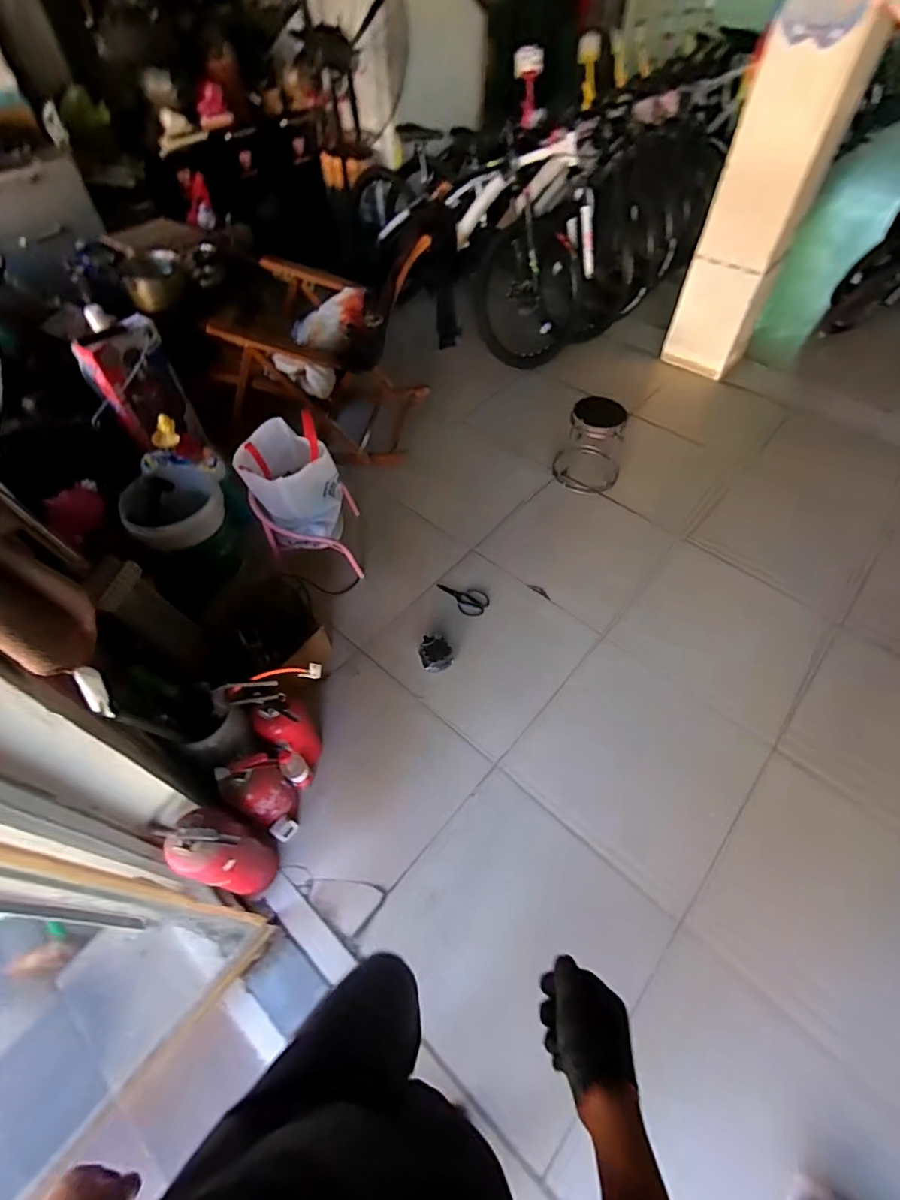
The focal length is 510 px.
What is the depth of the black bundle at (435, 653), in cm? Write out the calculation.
Endpoints: (435, 634), (435, 672)
Physical span ≈ 12.9 cm
Span in the image = 672 − 634 = 38 px
Distance = focal length × physical span ÷ span in the image = 510 × 12.9 ÷ 38 = 173.1 cm
